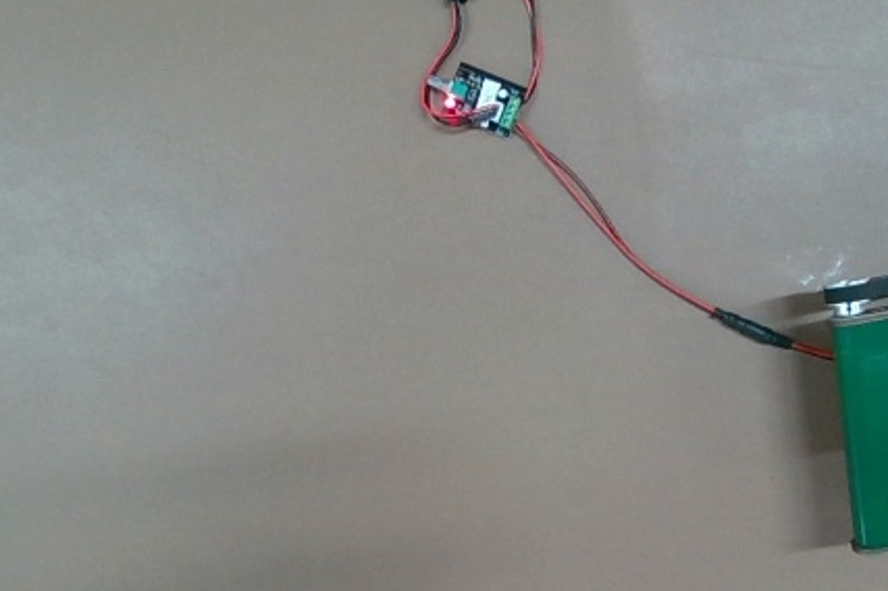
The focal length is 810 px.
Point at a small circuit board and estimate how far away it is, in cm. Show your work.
Position in the image: (483, 92)
Edge pixels: (452, 85), (517, 114)
Apparent span = √((517 - 452)² + (114 - 85)²) = 71 px
Real span ≈ 4.8 cm
Distance = focal length · real span / apparent span = 810 · 4.8 / 71 = 54.8 cm
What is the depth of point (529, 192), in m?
0.563
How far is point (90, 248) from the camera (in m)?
0.583
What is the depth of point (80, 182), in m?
0.574
